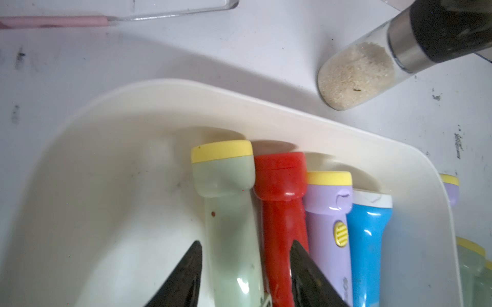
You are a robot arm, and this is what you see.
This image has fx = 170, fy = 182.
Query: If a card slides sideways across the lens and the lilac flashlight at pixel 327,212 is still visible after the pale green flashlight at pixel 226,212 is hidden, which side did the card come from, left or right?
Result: left
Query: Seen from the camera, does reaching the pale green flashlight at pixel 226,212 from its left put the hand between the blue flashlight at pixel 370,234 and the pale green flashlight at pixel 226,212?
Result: no
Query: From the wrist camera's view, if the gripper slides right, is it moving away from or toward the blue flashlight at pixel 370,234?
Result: toward
